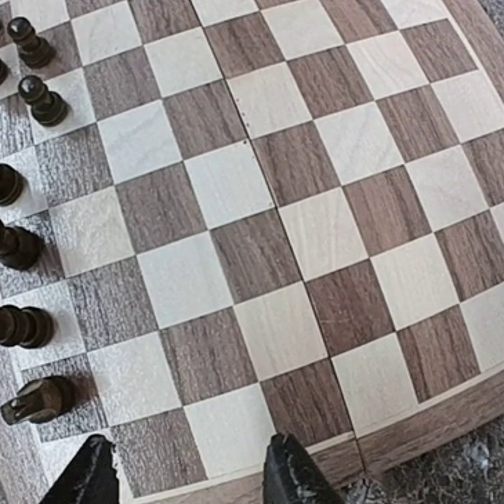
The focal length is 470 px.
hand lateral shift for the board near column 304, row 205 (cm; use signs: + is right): 4
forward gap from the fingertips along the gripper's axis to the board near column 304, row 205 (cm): 10
